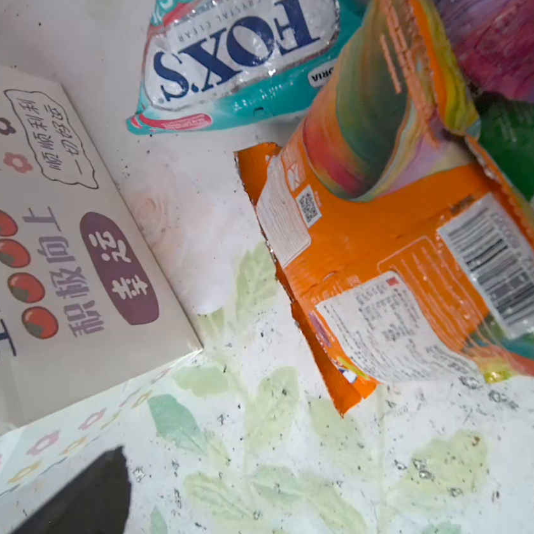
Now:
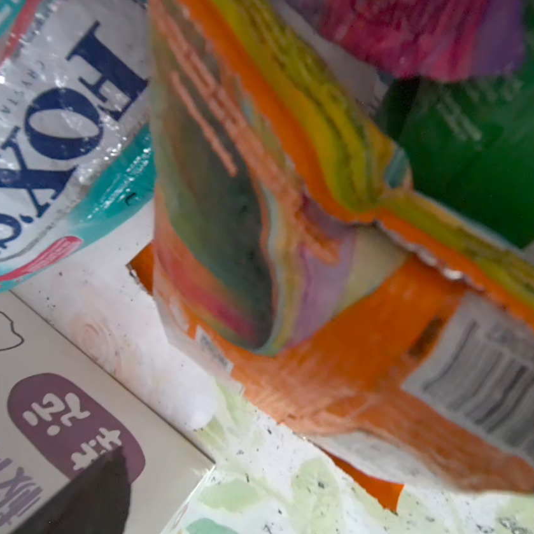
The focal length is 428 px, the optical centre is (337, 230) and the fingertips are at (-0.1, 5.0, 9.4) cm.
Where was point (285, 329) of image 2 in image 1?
[386, 183]
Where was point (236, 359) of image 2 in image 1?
[327, 210]
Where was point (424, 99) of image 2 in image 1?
[491, 115]
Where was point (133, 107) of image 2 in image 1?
[297, 51]
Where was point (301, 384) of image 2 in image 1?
[371, 227]
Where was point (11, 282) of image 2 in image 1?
[148, 129]
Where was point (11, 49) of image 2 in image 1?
out of view
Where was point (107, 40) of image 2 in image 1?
[303, 5]
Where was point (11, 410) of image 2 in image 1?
[82, 227]
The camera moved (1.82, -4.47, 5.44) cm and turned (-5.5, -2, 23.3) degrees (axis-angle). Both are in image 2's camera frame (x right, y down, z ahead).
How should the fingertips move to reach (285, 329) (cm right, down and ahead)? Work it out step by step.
Same point in image 1: (386, 183)
Lens distortion: small
Without the rotation = (386, 183) rotated by (5.5, 2, -23.3) degrees = (370, 123)
Disparity in y = 123 − 329 = -206 px
Pixels from centre = 123 − 230 = -107 px
Depth = (focal length × move down − pixels from centre × move ahead) / disparity = (428 × (-4.47) − (-107) × 5.44) / (-206) = (-1913.16 − (-582.08)) / (-206) = -1331.08 / (-206) = 6.5 cm
Right of the camera = (x − centre x) × depth / focal length = (285 − 337) × 6.5 / 428 = -0.8 cm
Down from the camera = (y − centre y) × depth / focal length = (329 − 230) × 6.5 / 428 = 1.5 cm
Offset = (right, down, depth) − fingertips = (-0.8, 1.5, 6.5) − (-0.1, 5.0, 9.4) = (-0.7, -3.5, -2.9) cm
Is that point where the fingertips would close? no
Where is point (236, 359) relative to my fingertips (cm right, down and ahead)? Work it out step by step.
Same point in image 1: (327, 210)
Lens distortion: small
Without the rotation = (327, 210) rotated by (5.5, 2, -23.3) degrees = (326, 172)
Disparity in y = 172 − 359 = -187 px
Pixels from centre = 172 − 230 = -58 px
Depth = (focal length × move down − pixels from centre × move ahead) / disparity = (428 × (-4.47) − (-58) × 5.44) / (-187) = (-1913.16 − (-315.52)) / (-187) = -1597.64 / (-187) = 8.5 cm
Right of the camera ≈ -2.0 cm
Down from the camera ≈ 2.4 cm
Offset = (right, down, depth) − fingertips = (-2.0, 2.4, 8.5) − (-0.1, 5.0, 9.4) = (-1.9, -2.6, -0.9) cm
Is that point where the fingertips would close? no
